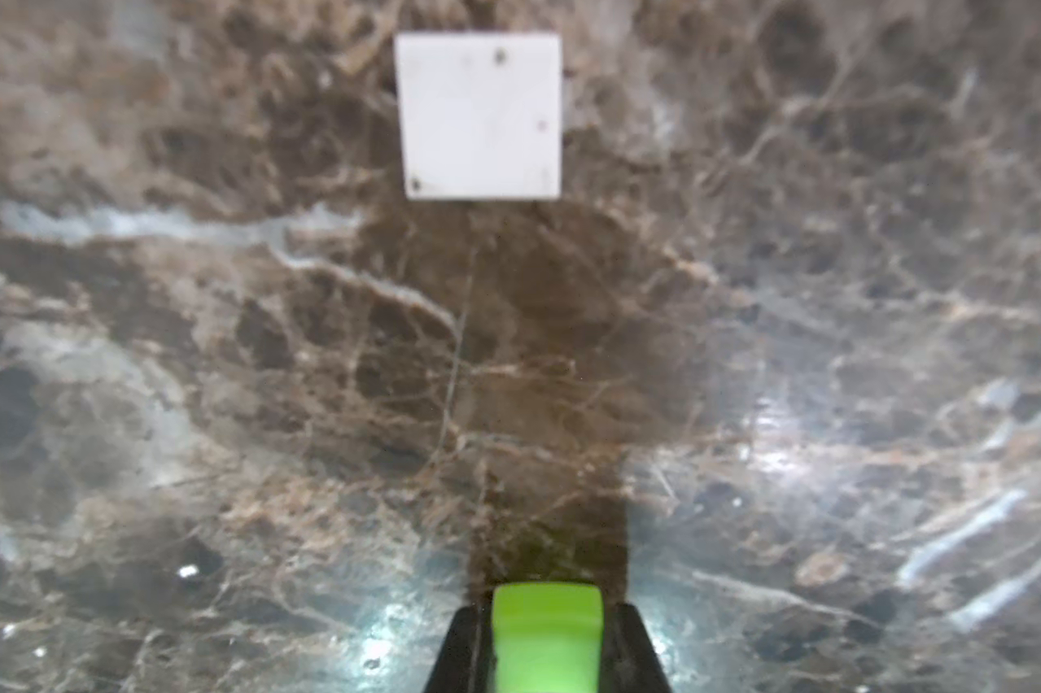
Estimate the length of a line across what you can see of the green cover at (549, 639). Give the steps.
Physical size ≈ 1.7 cm
Edges: (493, 639), (600, 640)
Size in pixels = √((600 − 493)² + (640 − 639)²) = 107 px
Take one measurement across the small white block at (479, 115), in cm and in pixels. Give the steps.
Physical size ≈ 1.8 cm
Edges: (400, 115), (561, 115)
Size in pixels = 561 − 400 = 161 px
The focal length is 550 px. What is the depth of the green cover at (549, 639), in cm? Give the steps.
Distance from the camera = focal length × physical size / size in pixels = 550 × 1.7 / 107 = 8.7 cm
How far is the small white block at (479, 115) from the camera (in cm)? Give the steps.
Distance from the camera = focal length × physical size / size in pixels = 550 × 1.8 / 161 = 6.1 cm
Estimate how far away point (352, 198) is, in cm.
7.1
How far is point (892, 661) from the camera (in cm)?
10.3
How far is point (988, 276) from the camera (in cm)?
7.4
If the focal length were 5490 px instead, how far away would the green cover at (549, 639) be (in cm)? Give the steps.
Distance from the camera = focal length × physical size / size in pixels = 5490 × 1.7 / 107 = 87.2 cm
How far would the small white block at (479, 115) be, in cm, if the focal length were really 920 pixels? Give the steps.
Distance from the camera = focal length × physical size / size in pixels = 920 × 1.8 / 161 = 10.3 cm
